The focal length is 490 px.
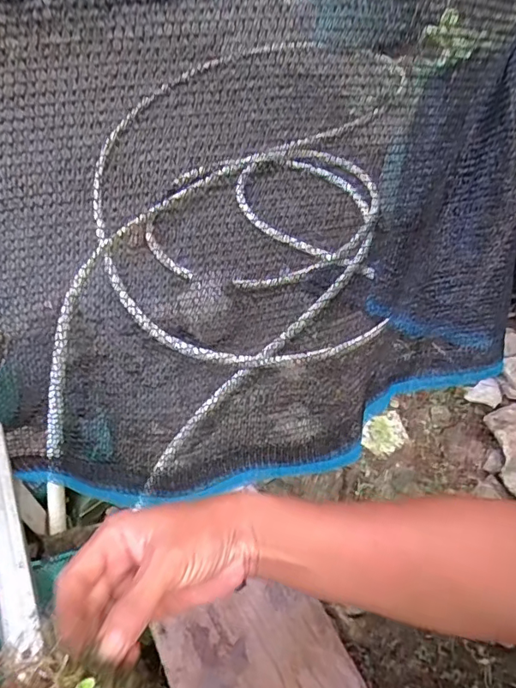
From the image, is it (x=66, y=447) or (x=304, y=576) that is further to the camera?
(x=66, y=447)

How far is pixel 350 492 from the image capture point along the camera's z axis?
688mm

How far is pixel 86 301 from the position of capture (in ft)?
1.423

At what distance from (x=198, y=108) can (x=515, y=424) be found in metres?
0.587

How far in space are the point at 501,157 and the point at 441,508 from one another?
48.2 cm

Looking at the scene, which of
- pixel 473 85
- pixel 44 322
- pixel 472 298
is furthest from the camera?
pixel 472 298

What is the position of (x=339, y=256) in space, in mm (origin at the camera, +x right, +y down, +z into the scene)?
(86, -92, 511)

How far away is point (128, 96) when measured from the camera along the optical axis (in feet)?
1.218

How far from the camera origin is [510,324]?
2.994ft

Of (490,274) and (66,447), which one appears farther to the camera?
(490,274)

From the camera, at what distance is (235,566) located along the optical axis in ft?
0.993

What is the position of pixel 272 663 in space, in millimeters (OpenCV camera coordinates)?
(14, 320, 488)

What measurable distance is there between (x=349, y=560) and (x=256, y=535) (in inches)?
2.34

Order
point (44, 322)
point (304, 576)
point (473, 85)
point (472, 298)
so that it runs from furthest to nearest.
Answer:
point (472, 298), point (473, 85), point (44, 322), point (304, 576)

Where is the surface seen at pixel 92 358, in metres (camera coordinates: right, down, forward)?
(-0.158, 0.013, 0.464)

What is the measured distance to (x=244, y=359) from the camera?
0.504 metres

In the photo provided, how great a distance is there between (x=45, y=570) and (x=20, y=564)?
0.595ft

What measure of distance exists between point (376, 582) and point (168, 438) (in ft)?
0.894

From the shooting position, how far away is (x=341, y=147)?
0.452m

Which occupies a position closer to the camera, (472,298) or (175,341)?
(175,341)

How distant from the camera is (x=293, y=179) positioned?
447 millimetres

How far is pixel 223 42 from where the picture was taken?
1.224 feet
